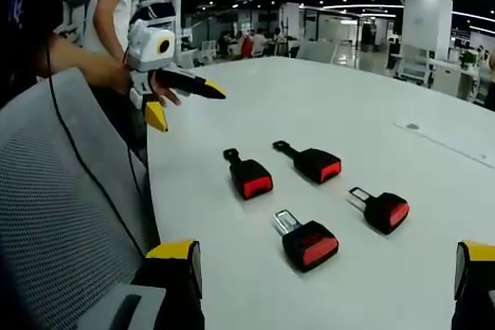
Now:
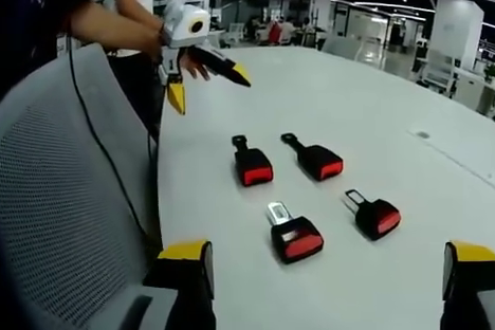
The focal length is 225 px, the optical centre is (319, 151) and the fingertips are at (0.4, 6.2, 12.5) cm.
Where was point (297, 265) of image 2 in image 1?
[315, 271]
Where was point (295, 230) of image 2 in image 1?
[308, 235]
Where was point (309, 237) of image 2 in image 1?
[323, 241]
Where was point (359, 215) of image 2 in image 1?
[367, 211]
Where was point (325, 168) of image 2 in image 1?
[324, 170]
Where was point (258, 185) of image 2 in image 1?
[259, 196]
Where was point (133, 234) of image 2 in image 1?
[135, 261]
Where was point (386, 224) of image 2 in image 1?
[396, 217]
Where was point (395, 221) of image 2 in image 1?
[404, 212]
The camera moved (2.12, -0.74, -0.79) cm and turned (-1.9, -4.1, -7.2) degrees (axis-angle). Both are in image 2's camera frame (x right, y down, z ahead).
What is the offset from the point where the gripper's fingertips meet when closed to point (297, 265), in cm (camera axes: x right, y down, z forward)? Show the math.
In image 1: (315, 271)
Lens distortion: large, but it has little effect on this depth
Without the rotation = (315, 271) rotated by (1.9, 4.1, 7.2) degrees = (317, 261)
Parallax in x = 317 − 297 = 20 px
Pixels from centre = 317 − 319 = -2 px
Depth = (focal length × move right − pixels from centre × move ahead) ÷ parallax = (225 × 2.12 − (-2) × (-0.79)) ÷ 20 = (477 − 1.58) ÷ 20 = 475.42 ÷ 20 = 23.8 cm
Right of the camera ≈ -2.6 cm
Down from the camera ≈ 13.2 cm
Offset = (right, down, depth) − fingertips = (-2.6, 13.2, 23.8) − (0.4, 6.2, 12.5) = (-3.0, 7.0, 11.3) cm
Between the fingers? no
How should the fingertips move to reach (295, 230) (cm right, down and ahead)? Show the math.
In image 1: (308, 235)
Lens distortion: small
Without the rotation = (308, 235) rotated by (1.9, 4.1, 7.2) degrees = (314, 225)
Parallax in x = 314 − 295 = 19 px
Pixels from centre = 314 − 319 = -5 px
Depth = (focal length × move right − pixels from centre × move ahead) ÷ parallax = (225 × 2.12 − (-5) × (-0.79)) ÷ 19 = (477 − 3.95) ÷ 19 = 473.05 ÷ 19 = 24.9 cm
Right of the camera ≈ -2.8 cm
Down from the camera ≈ 9.1 cm
Offset = (right, down, depth) − fingertips = (-2.8, 9.1, 24.9) − (0.4, 6.2, 12.5) = (-3.2, 2.9, 12.4) cm
Between the fingers? no
